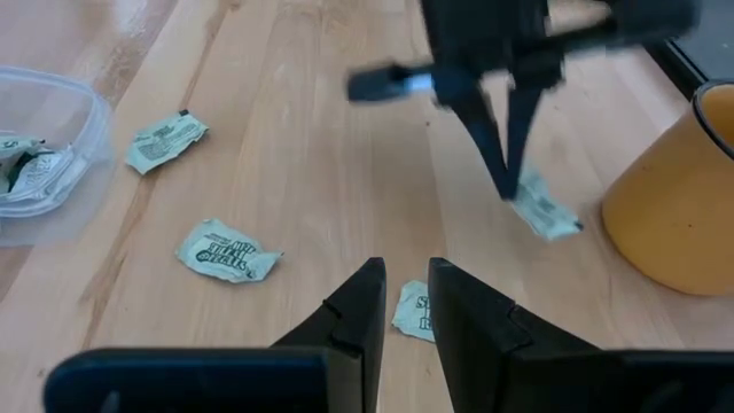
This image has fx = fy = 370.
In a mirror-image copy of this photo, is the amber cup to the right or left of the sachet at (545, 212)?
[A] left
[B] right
A
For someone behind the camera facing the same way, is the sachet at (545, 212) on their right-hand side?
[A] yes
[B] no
A
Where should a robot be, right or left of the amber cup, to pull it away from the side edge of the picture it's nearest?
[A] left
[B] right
A
